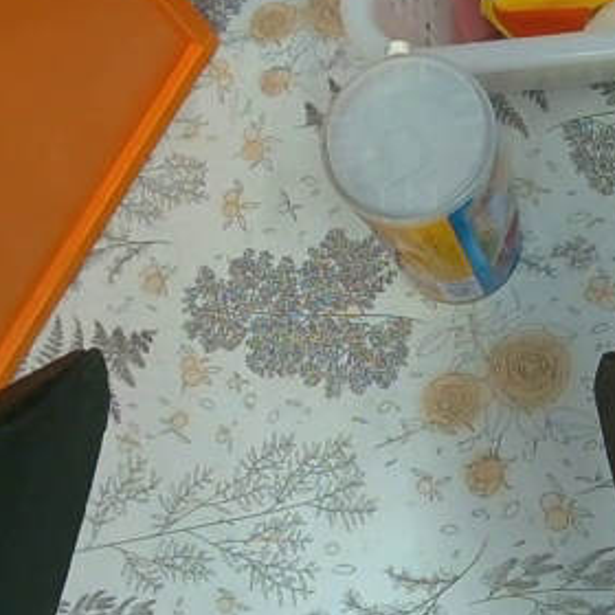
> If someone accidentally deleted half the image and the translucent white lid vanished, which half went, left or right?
right
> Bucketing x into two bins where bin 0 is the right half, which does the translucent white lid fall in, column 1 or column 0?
column 0
